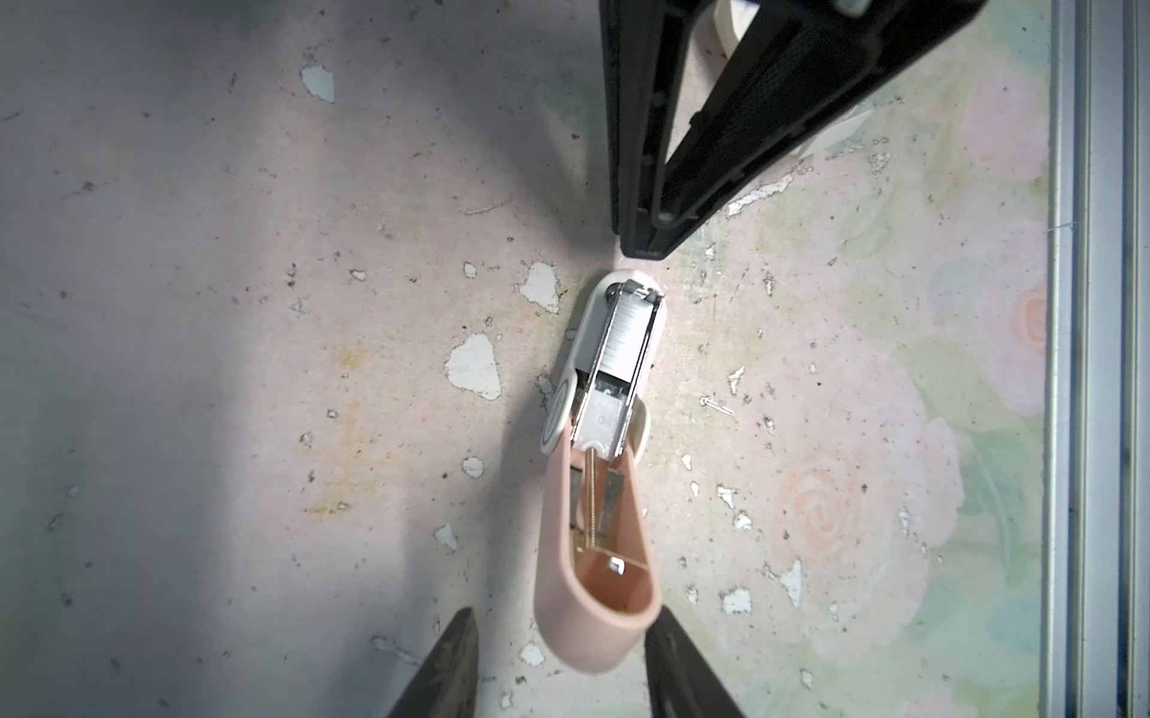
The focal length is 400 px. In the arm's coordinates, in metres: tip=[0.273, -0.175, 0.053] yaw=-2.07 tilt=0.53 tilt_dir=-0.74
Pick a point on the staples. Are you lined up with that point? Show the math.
Staples: at (624, 339)
Going straight down, the gripper lands at: (537, 555)
Error right in the image ~ 0.027 m
Error up in the image ~ 0.068 m
Image right, in the arm's axes = (cos(yaw), sin(yaw)) = (cos(-2.07), sin(-2.07)) = (-0.479, -0.878)
Image up, in the arm's axes = (-sin(yaw), cos(yaw)) = (0.878, -0.479)
Move = error right * image right + error up * image up = 0.027 * (-0.479, -0.878) + 0.068 * (0.878, -0.479) = (0.047, -0.056) m
New position = tip + move = (0.273, -0.175) + (0.047, -0.056) = (0.320, -0.231) m
Distance to move = sqrt(0.047**2 + (-0.056)**2) = 0.073 m
Lined up (within 0.02 m)? 0.073 >= 0.02, so no
